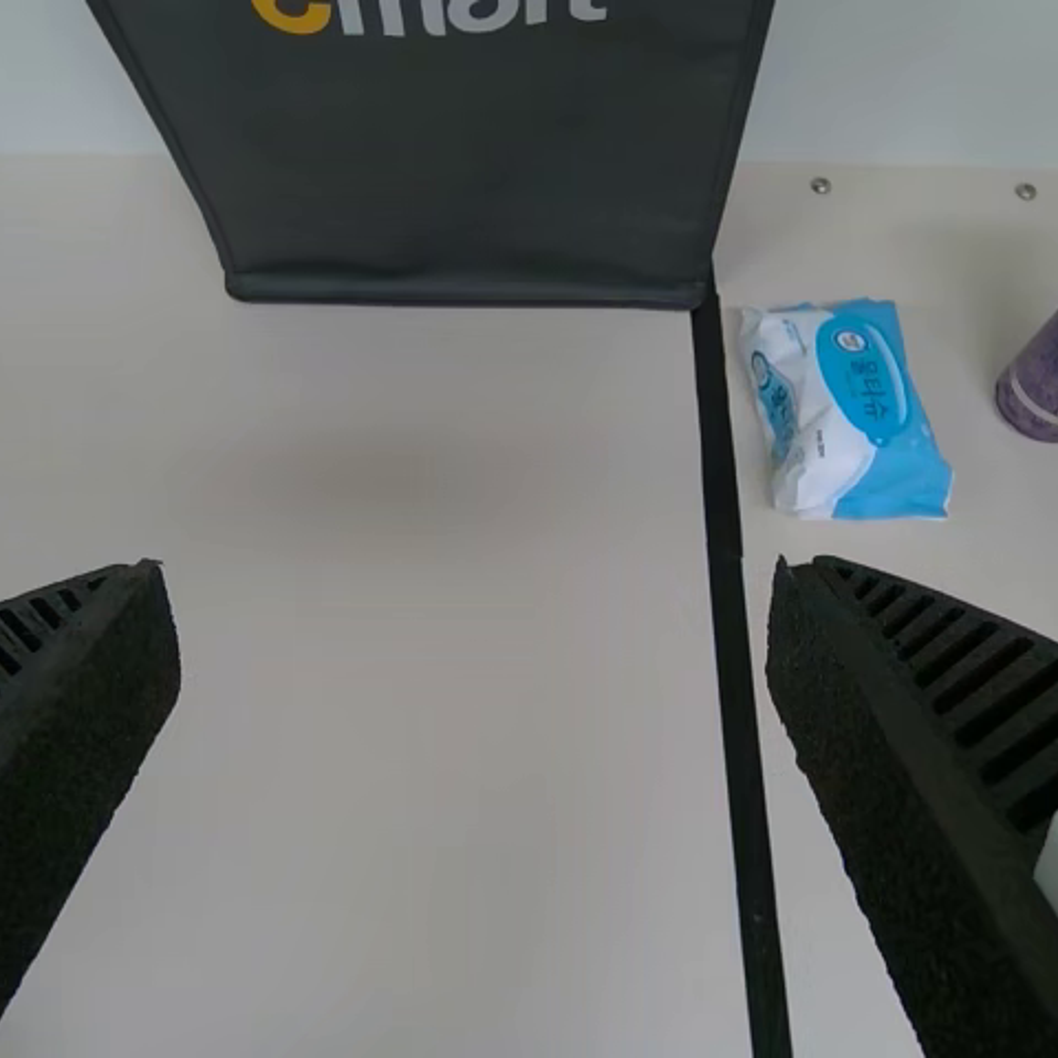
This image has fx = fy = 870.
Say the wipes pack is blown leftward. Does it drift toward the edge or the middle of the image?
The middle

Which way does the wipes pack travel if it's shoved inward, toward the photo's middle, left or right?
Left

